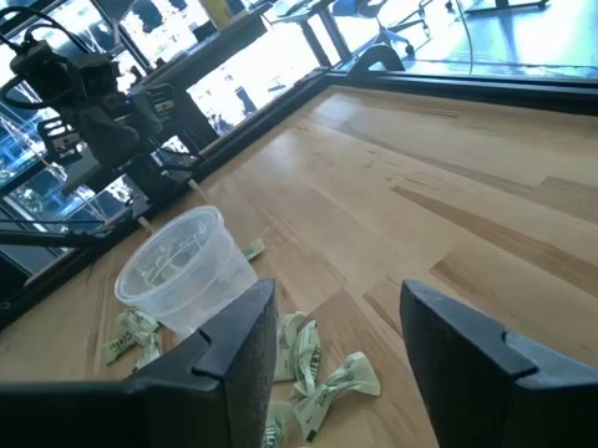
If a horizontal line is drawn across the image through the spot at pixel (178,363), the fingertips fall above it.
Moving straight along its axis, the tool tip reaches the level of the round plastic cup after 0.16 m.
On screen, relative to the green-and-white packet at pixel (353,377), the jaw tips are higher.
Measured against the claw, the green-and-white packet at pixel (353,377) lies right.
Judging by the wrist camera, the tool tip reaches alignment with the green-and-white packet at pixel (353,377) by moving down.
